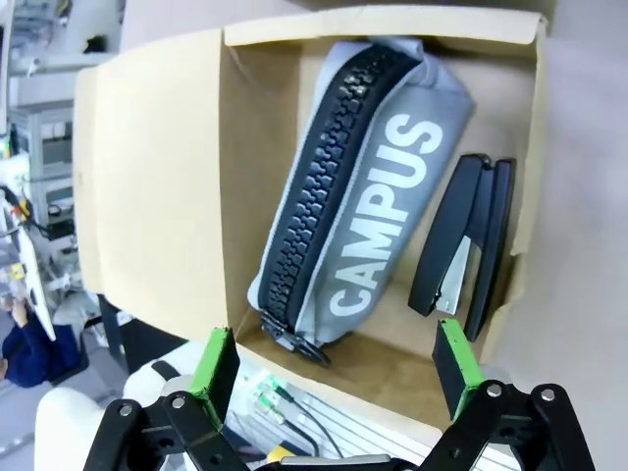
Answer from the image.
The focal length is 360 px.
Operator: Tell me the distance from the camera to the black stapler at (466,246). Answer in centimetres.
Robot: 22.8
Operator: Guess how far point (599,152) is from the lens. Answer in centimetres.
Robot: 16.9
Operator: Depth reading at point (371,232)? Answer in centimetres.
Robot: 23.0
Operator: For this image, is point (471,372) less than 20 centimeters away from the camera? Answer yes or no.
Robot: yes
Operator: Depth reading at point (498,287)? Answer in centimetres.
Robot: 21.7
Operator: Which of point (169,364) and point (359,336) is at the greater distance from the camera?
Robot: point (169,364)
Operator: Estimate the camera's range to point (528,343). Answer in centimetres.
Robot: 22.9
